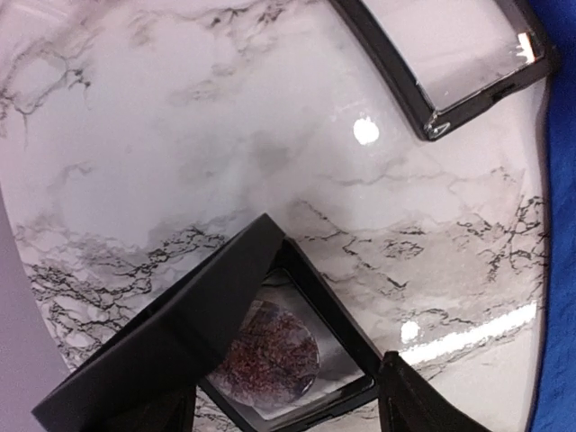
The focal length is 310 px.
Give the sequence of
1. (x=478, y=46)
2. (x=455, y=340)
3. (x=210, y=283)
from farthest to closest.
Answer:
(x=455, y=340) → (x=478, y=46) → (x=210, y=283)

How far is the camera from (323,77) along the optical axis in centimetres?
9.7

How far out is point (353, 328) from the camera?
10.2cm

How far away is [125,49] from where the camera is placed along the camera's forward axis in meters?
0.11

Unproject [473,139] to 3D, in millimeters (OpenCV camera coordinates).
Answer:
(67, -25, 92)

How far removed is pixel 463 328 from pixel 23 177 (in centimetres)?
22.6

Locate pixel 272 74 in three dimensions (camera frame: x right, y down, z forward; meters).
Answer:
(-0.004, -0.048, 0.100)

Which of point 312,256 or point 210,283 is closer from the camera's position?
point 210,283

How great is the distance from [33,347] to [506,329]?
0.903 ft

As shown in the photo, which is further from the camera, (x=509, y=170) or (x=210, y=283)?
(x=509, y=170)

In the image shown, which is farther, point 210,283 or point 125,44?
point 125,44

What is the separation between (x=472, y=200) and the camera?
96 millimetres

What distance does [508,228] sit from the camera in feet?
0.31

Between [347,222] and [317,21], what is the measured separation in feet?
0.24

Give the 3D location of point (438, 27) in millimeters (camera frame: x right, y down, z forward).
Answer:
(54, -64, 84)

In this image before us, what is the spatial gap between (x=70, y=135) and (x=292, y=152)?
10.4 cm

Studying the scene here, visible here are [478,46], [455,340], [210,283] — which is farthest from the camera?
[455,340]

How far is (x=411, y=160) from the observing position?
97mm

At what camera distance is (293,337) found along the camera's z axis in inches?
3.89

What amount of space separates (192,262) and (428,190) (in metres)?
0.09

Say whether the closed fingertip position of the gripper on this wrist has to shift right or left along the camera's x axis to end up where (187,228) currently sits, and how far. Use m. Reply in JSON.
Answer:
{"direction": "left", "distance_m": 0.037}

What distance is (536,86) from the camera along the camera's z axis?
0.08 m

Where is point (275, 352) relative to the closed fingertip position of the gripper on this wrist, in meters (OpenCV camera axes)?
(-0.004, -0.004, 0.006)

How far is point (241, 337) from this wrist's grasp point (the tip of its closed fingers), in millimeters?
19

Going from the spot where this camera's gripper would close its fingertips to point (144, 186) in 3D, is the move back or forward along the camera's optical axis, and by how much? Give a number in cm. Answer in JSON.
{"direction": "forward", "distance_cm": 2.1}

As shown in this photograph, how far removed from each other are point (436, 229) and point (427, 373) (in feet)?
0.21

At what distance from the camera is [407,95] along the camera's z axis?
0.284 feet
